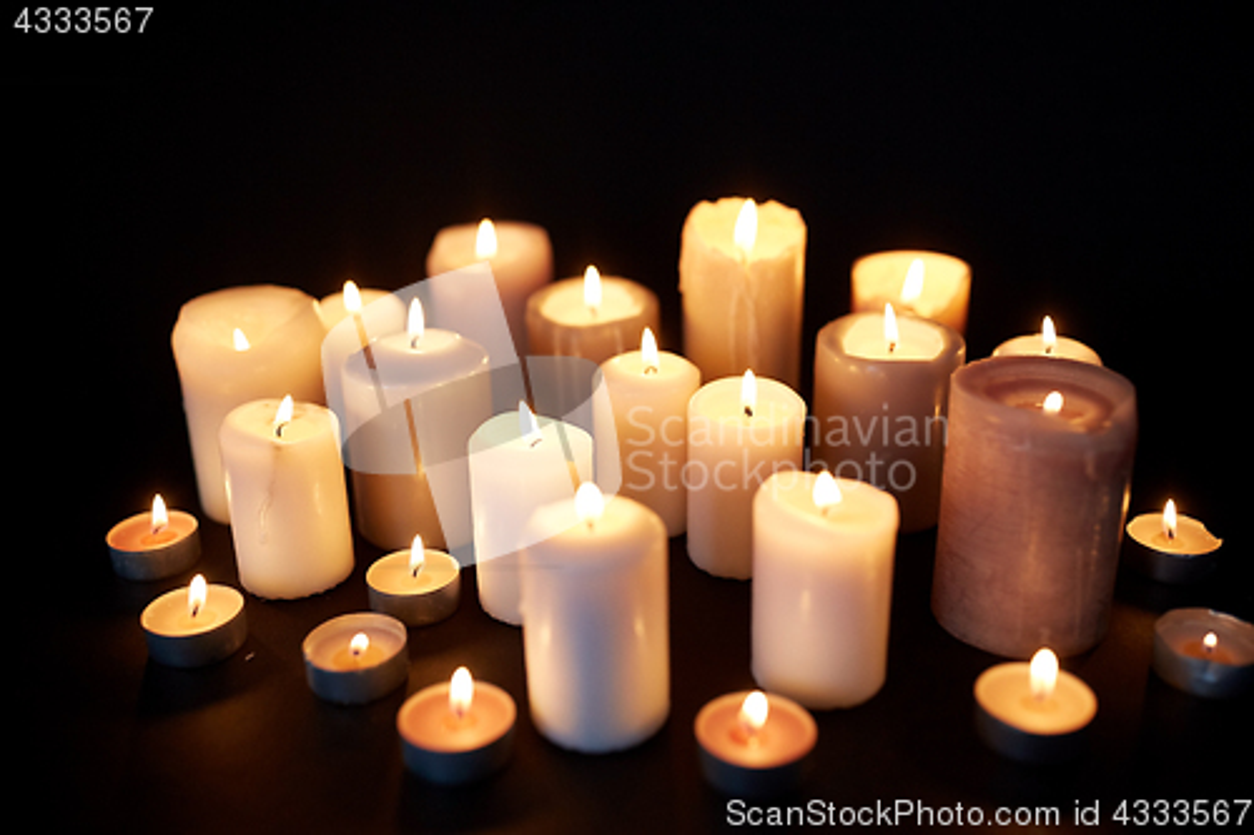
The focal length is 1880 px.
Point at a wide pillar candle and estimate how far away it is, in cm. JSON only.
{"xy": [1032, 502], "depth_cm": 64.5}
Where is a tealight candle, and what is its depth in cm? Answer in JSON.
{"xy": [753, 743], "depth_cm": 60.7}
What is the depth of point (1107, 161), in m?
0.94
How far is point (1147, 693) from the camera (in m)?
0.65
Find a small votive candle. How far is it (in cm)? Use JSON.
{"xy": [1034, 710], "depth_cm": 62.2}
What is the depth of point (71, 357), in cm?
93.2
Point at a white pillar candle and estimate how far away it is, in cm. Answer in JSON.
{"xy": [595, 623], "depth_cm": 60.9}
